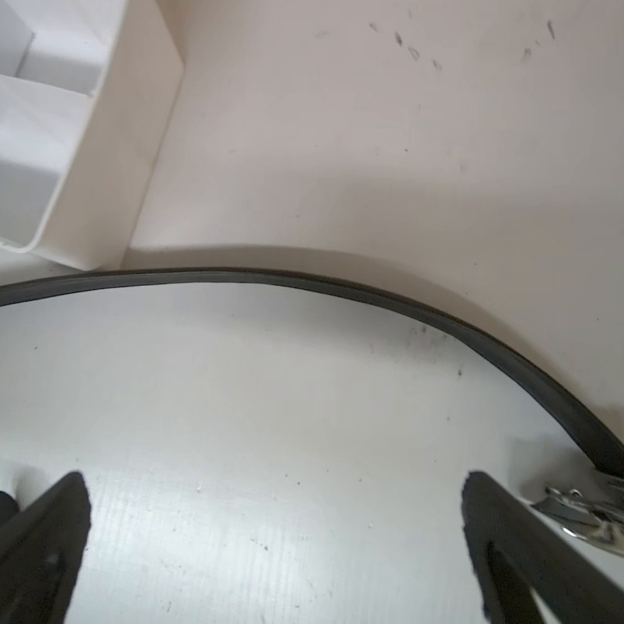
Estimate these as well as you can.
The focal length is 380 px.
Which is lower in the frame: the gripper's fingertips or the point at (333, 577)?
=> the point at (333, 577)
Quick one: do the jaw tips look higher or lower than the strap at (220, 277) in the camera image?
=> lower
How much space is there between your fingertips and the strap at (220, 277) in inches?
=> ~6.3 in
